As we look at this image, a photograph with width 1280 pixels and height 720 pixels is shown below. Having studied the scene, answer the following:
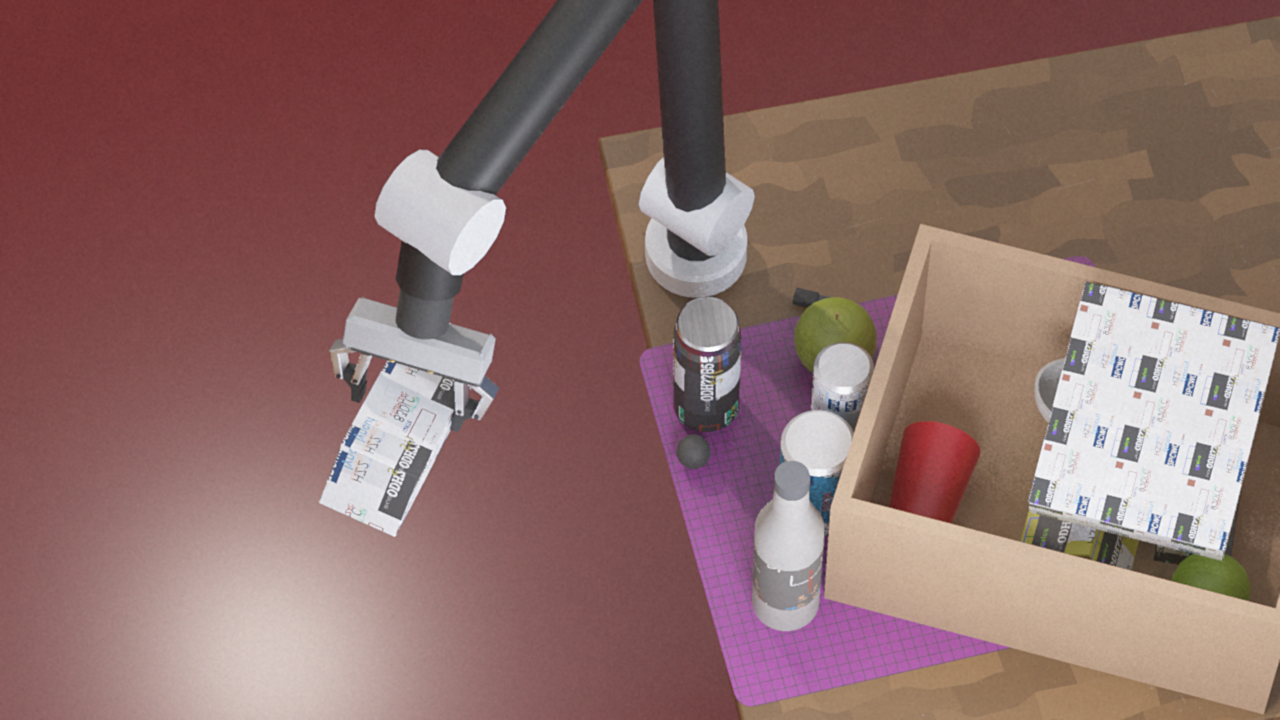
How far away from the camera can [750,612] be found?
366.0 cm

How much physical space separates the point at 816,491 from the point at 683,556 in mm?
871

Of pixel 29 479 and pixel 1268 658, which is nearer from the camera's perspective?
pixel 1268 658

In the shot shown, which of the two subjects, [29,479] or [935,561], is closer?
[935,561]

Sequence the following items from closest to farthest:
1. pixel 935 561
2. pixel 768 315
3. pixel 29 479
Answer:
pixel 935 561
pixel 768 315
pixel 29 479

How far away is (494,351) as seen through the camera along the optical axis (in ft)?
15.130

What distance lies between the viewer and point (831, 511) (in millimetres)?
3526

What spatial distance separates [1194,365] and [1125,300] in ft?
0.269

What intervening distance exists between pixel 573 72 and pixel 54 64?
1627mm

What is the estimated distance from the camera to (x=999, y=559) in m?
3.510

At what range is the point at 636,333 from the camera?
15.166ft

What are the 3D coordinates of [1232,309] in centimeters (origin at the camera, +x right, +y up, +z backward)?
(52.2, 4.4, -361.9)

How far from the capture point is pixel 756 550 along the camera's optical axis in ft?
11.685

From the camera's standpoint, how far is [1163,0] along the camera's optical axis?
4.851 m

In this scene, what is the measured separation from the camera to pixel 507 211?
4706mm

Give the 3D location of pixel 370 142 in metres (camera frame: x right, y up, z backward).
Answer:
(-0.312, 0.252, -4.755)

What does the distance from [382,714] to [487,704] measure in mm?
112
